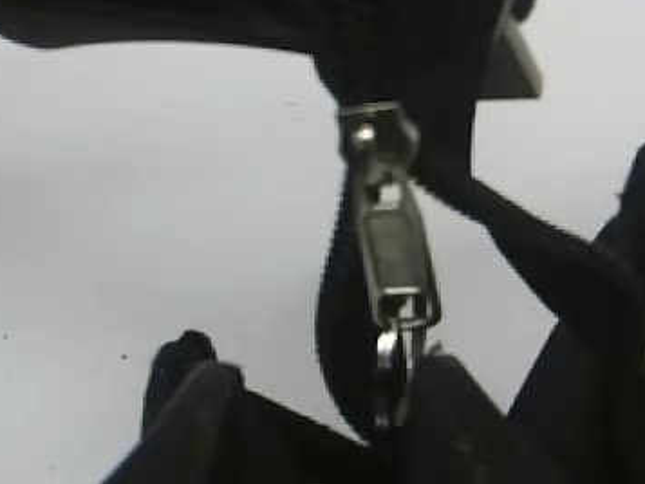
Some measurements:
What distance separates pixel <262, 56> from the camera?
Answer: Looks like 46.3 centimeters.
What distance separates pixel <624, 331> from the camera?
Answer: Looks like 13.3 centimeters.
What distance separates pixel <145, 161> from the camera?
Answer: Looks like 42.8 centimeters.
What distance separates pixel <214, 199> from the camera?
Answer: Looks like 41.1 centimeters.
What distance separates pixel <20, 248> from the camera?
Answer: Looks like 40.4 centimeters.
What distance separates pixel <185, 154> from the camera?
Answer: Looks like 42.8 centimeters.
